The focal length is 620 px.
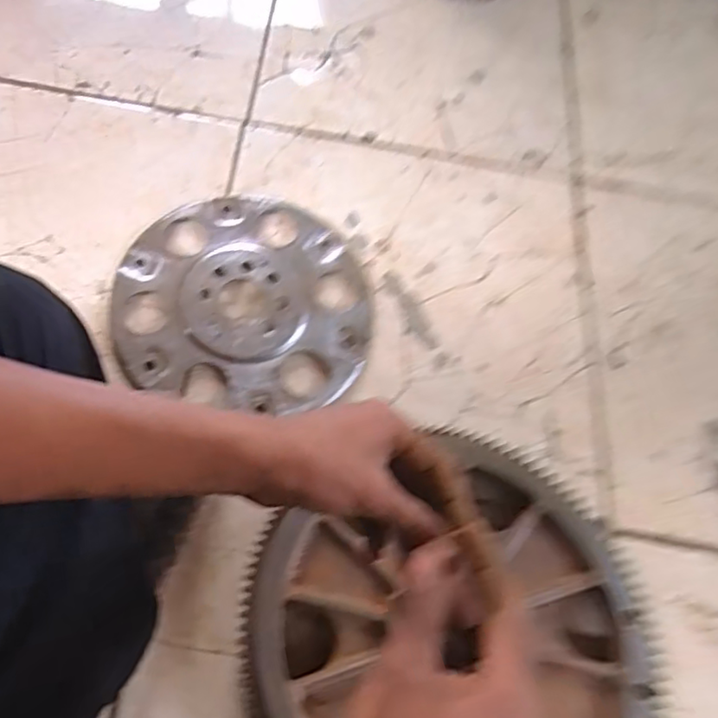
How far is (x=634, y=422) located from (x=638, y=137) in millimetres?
378

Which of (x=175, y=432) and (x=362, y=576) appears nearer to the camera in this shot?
(x=175, y=432)

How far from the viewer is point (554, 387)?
0.678m

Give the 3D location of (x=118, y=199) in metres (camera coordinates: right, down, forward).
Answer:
(-0.270, -0.180, 0.652)

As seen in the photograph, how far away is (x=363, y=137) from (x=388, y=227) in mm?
133

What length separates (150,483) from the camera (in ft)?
1.133

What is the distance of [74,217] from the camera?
63.2 cm

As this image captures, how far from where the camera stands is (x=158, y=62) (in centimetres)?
74.0

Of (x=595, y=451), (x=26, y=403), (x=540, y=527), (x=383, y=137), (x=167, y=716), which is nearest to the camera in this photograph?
(x=26, y=403)

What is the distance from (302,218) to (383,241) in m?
0.094

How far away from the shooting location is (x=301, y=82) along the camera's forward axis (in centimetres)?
77.5

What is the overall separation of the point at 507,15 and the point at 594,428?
0.566 metres

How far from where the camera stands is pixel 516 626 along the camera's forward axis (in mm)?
344

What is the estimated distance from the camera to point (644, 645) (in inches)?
21.94

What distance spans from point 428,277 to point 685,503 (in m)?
0.316

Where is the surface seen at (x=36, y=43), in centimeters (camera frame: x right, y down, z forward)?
(-40.8, -40.2, 70.3)

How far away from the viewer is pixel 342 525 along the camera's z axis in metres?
0.537

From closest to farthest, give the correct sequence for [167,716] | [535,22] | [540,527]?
[167,716] → [540,527] → [535,22]

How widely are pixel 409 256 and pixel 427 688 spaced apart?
47.3cm

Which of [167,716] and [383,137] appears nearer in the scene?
[167,716]

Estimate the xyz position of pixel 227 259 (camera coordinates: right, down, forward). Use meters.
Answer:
(-0.141, -0.107, 0.643)

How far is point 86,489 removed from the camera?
0.336 metres

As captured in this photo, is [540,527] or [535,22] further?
[535,22]
